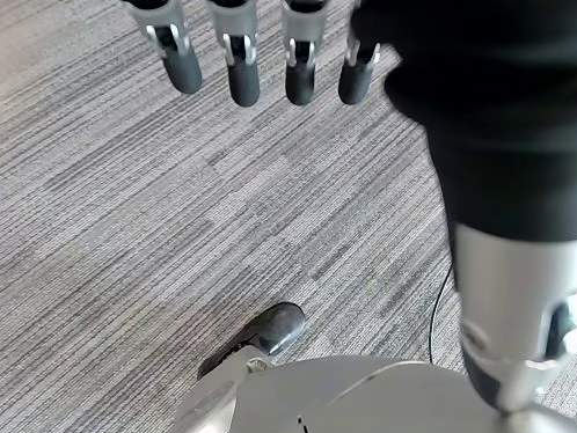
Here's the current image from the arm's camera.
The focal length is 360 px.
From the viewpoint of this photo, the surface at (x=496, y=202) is 7.1 centimeters away.
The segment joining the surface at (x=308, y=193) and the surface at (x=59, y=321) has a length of 46.1 centimeters.
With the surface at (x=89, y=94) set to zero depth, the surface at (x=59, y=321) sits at -9.3 centimeters.
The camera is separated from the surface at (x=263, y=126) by 70.6 centimeters.
